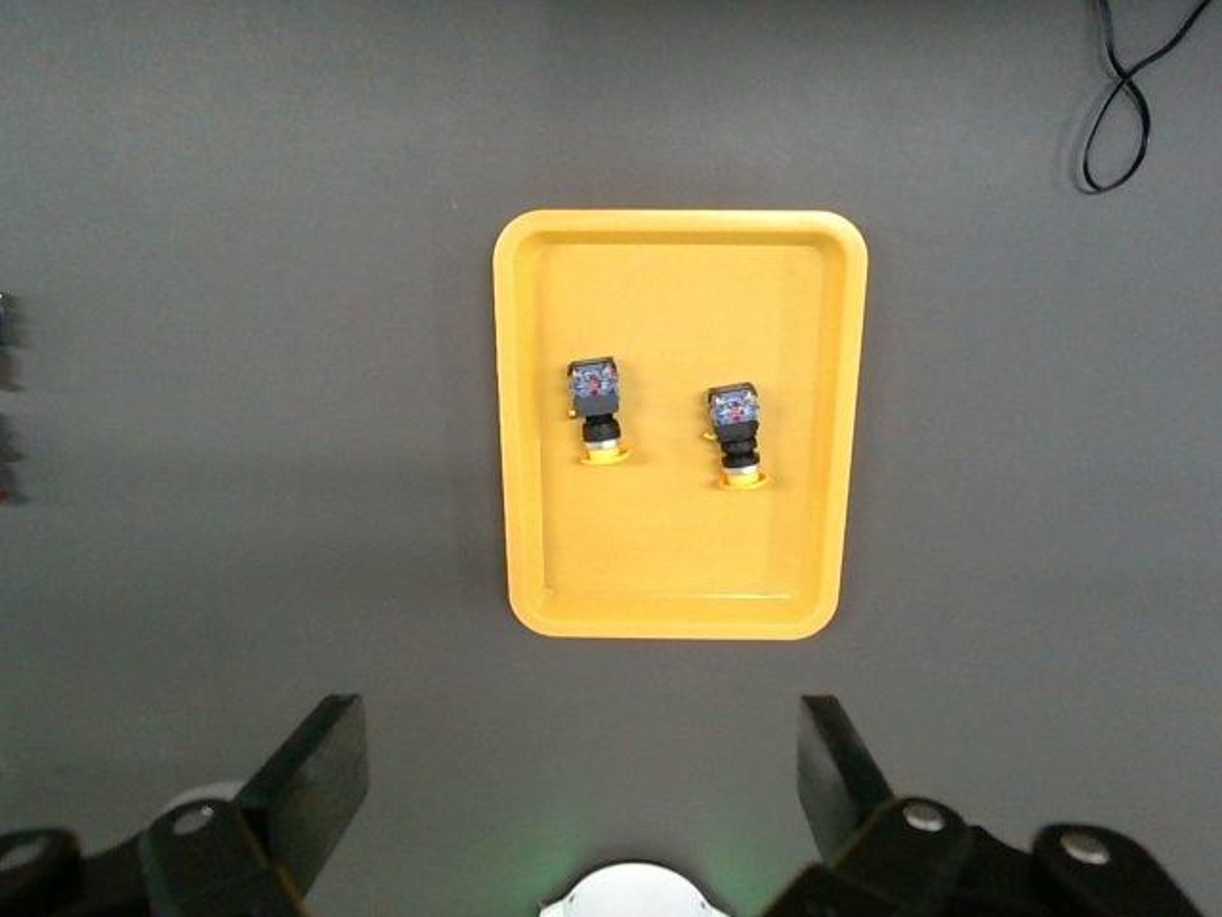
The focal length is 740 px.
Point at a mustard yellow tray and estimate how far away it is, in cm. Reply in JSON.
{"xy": [701, 300], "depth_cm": 55.7}
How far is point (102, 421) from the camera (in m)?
0.60
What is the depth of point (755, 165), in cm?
53.1
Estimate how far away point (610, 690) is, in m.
0.66
